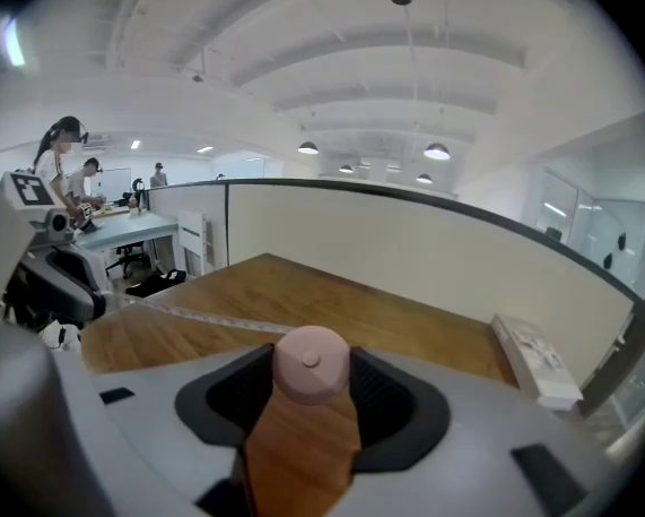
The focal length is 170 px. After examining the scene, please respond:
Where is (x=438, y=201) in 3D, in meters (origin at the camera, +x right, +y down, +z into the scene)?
(0.285, -0.139, 0.365)

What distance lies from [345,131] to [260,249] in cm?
539.0

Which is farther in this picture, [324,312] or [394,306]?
[394,306]

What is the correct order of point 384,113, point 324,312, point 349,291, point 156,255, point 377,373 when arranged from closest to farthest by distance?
point 377,373 < point 324,312 < point 349,291 < point 156,255 < point 384,113

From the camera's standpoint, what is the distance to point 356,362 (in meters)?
0.09

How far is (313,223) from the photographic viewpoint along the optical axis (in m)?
0.53

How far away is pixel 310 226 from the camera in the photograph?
53.3 centimetres

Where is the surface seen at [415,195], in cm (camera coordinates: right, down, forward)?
(23.4, -16.0, 39.0)

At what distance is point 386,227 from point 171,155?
203.01 inches

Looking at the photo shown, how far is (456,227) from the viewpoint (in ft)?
1.16

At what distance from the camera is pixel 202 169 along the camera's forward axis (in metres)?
3.66

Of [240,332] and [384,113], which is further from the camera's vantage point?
[384,113]

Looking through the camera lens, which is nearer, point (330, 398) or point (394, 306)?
point (330, 398)

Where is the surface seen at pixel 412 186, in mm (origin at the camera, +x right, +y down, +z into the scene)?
(2912, -2327, 4928)

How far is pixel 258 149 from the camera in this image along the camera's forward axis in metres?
4.04

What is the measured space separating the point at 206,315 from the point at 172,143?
4.84 meters

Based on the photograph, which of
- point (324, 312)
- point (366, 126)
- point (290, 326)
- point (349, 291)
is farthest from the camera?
point (366, 126)

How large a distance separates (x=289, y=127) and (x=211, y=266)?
5.38m

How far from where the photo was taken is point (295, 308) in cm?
35.3

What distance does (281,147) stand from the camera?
4488 mm

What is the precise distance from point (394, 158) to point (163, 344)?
20.820 ft

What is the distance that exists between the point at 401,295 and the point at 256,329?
38.3 cm

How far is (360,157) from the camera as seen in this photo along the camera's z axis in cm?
532.4
